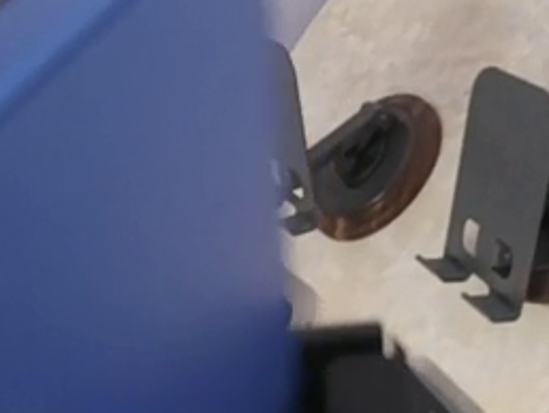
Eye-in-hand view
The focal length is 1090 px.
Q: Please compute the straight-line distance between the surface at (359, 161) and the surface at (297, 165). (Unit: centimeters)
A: 4.9
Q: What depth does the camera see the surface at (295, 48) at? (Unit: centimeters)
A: 75.9
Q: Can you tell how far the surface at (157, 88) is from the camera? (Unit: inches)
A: 3.2
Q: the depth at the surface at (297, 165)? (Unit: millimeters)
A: 573
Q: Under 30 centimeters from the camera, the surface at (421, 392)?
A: No.
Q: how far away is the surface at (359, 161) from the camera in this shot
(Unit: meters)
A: 0.606
